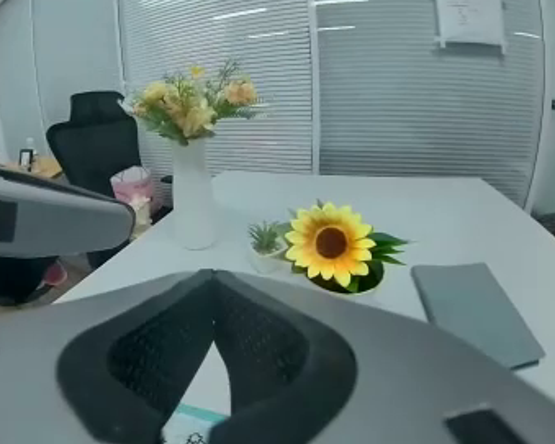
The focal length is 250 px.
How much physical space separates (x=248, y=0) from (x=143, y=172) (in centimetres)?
99.4

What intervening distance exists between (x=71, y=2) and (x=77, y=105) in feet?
3.480

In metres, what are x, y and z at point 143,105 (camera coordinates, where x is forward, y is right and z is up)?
(0.329, -0.217, 0.183)

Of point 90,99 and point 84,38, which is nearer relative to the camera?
point 90,99

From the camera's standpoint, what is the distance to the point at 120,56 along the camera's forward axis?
1.013 m

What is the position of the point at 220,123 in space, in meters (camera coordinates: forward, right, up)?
(1.139, -0.278, 0.485)

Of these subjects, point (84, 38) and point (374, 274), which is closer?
point (374, 274)

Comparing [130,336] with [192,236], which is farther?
[192,236]

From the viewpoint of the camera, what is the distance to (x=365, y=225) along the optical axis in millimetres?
283

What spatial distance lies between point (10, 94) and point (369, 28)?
3046mm

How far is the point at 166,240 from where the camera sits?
0.539 meters

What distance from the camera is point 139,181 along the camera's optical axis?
105.4cm

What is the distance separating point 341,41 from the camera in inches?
34.38

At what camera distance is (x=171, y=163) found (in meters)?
1.303

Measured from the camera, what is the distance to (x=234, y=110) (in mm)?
398

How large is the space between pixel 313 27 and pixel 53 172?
1.466 m

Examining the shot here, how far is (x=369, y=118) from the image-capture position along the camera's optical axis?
1025 millimetres
